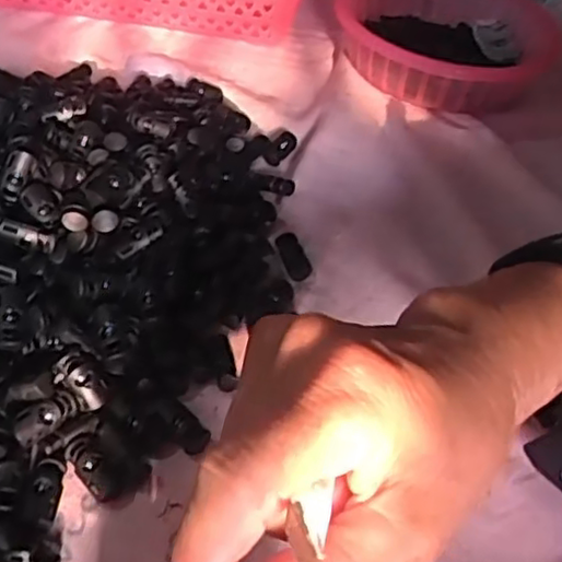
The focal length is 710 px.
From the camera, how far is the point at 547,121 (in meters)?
0.53

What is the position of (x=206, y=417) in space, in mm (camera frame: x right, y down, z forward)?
(-34, 60, 323)

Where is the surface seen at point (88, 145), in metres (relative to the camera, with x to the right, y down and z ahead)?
(-0.105, -0.074, 0.375)

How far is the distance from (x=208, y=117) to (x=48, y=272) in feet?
0.57

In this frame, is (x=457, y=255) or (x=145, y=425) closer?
(x=145, y=425)

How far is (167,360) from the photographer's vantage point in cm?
32.7

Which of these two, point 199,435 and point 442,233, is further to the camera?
point 442,233

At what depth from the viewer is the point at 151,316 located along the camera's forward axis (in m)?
0.33

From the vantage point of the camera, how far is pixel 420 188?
460mm

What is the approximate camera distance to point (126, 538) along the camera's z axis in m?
0.28

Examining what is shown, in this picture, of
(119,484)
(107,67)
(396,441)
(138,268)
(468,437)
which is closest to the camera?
(396,441)

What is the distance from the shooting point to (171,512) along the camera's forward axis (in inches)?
11.47

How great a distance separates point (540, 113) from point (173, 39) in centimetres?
28.9

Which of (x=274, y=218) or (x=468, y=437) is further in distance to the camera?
(x=274, y=218)

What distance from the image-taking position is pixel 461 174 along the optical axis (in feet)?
1.56

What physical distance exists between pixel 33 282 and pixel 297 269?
14.2 cm

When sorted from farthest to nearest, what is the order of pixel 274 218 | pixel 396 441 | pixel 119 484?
pixel 274 218 > pixel 119 484 > pixel 396 441

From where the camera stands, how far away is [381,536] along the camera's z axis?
213 mm

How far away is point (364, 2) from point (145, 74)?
0.20 meters

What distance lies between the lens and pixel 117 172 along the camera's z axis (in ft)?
1.19

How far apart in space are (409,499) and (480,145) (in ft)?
1.12

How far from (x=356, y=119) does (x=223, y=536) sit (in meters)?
0.36

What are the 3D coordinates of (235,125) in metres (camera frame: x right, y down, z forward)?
(-0.031, -0.106, 0.470)
